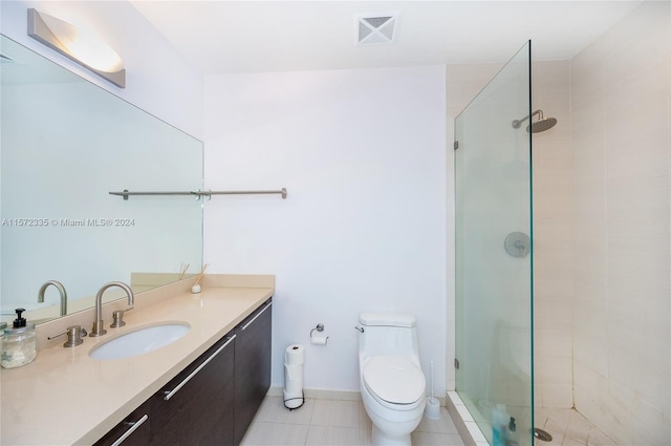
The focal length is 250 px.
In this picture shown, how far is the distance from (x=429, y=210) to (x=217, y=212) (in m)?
1.65

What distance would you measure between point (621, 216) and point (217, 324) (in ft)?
7.63

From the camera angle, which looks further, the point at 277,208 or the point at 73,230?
the point at 277,208

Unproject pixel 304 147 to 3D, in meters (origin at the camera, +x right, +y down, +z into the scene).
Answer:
(-0.24, -0.59, 1.97)

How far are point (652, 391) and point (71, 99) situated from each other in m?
3.17

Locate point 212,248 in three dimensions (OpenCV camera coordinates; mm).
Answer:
(-980, 200, 2020)

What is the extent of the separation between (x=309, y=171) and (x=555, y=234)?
1839mm

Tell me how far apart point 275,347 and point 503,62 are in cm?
274

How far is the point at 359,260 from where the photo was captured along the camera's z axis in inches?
76.1

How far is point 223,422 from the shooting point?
4.10 feet

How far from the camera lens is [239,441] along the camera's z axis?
4.66ft

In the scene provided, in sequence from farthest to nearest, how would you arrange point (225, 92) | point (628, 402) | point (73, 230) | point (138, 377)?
point (225, 92) > point (628, 402) > point (73, 230) > point (138, 377)

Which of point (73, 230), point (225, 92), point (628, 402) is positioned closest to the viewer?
point (73, 230)

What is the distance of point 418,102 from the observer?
1919mm

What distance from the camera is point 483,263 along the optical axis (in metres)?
1.55

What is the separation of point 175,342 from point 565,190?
2535 mm

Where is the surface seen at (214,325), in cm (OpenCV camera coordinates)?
(-60, 51, 125)

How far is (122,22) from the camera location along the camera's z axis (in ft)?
4.54

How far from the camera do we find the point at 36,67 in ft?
3.26

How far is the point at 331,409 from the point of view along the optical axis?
1.80 meters

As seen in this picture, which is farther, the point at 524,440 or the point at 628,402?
the point at 628,402

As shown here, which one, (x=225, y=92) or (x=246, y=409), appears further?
(x=225, y=92)

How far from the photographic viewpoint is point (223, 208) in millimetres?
2018
